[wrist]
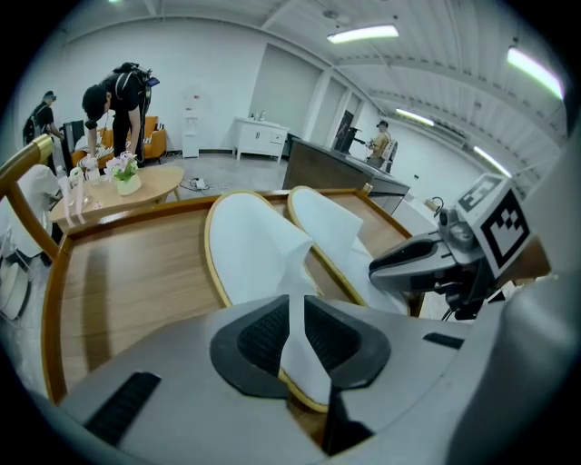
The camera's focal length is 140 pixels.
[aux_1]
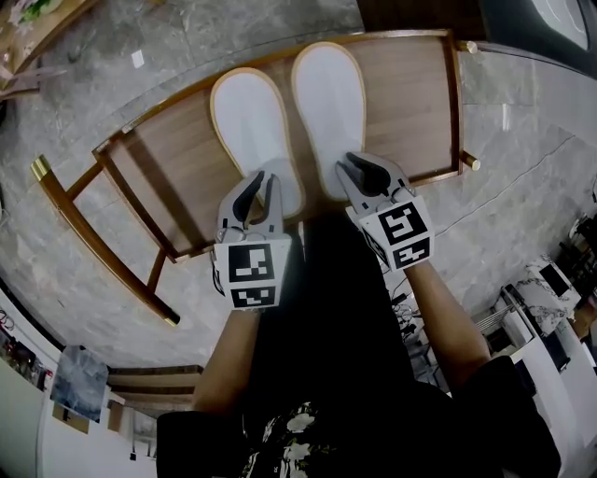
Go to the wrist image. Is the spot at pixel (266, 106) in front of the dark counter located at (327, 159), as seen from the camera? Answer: no
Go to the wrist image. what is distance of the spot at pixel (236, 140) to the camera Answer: 233.8 centimetres
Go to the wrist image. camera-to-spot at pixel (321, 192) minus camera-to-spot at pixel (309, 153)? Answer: -27.7 centimetres
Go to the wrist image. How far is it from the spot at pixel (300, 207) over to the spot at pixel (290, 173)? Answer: 58.7 centimetres
